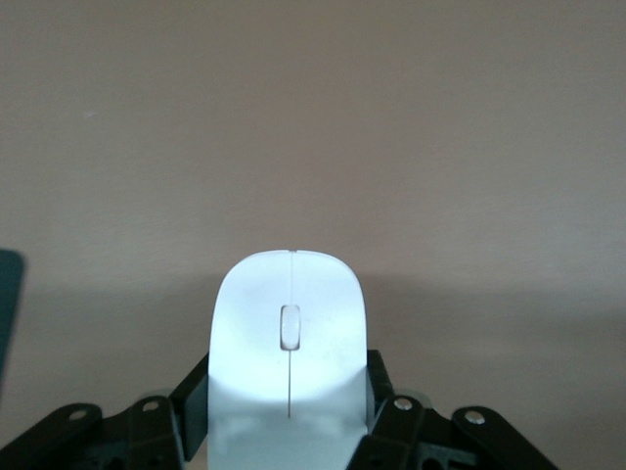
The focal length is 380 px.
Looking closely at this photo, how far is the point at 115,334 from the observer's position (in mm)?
241

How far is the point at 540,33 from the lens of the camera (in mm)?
258

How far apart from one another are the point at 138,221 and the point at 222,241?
2.27 inches

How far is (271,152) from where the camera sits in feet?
0.826

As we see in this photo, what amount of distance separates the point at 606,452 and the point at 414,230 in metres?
0.176

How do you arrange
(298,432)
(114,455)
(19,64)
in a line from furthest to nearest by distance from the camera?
1. (19,64)
2. (298,432)
3. (114,455)

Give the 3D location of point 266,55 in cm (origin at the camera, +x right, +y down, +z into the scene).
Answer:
(-3.4, -12.6, 25.9)

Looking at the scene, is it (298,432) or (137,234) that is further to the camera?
(137,234)

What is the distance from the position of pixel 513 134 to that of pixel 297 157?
0.472ft

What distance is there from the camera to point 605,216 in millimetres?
243

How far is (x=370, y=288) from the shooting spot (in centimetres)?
24.1

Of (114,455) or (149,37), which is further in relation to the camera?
(149,37)

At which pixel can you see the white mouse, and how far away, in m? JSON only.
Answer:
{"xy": [290, 338], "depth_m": 0.129}

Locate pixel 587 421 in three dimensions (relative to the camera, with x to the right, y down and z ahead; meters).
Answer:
(0.166, 0.112, 0.230)

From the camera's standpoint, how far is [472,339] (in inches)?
9.32

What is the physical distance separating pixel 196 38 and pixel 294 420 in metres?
0.253

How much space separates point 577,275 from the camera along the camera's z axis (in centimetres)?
24.0

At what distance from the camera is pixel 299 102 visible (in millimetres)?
255
